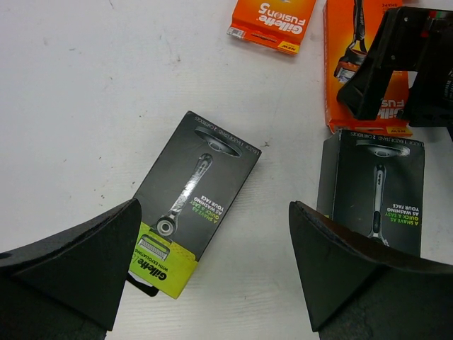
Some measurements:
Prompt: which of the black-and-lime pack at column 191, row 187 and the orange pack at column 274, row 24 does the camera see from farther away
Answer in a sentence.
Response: Comparing how far the black-and-lime pack at column 191, row 187 and the orange pack at column 274, row 24 are from the camera, the farther is the orange pack.

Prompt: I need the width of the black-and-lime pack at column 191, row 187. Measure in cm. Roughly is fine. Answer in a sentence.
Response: The estimated width of the black-and-lime pack at column 191, row 187 is 9 centimetres.

